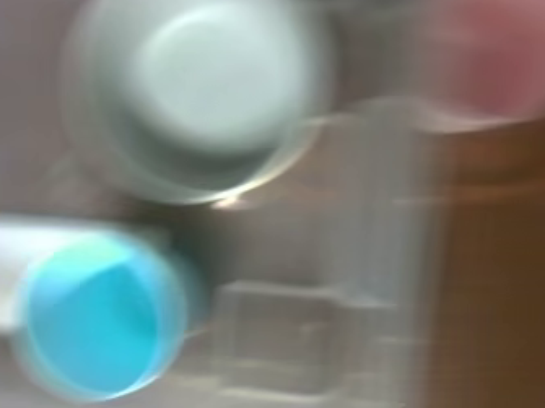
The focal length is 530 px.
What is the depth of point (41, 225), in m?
0.334
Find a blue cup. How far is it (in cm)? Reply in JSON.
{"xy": [98, 340], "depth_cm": 27.9}
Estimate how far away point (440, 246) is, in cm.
31.8
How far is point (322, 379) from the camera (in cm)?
33.1
